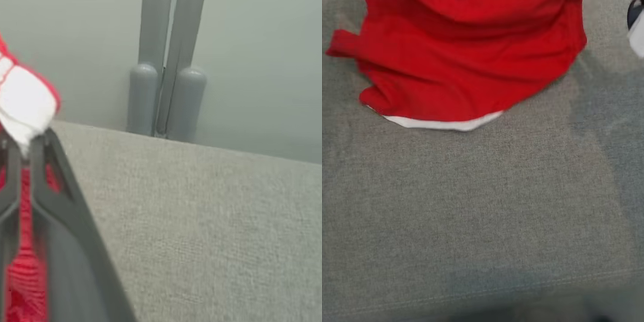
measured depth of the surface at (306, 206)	0.368 meters
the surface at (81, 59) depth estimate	0.644 meters
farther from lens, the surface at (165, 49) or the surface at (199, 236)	The surface at (165, 49)
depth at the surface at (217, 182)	0.369 meters
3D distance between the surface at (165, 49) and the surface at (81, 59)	0.127 meters
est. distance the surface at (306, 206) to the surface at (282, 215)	0.023 meters
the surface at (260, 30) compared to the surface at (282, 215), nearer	The surface at (282, 215)
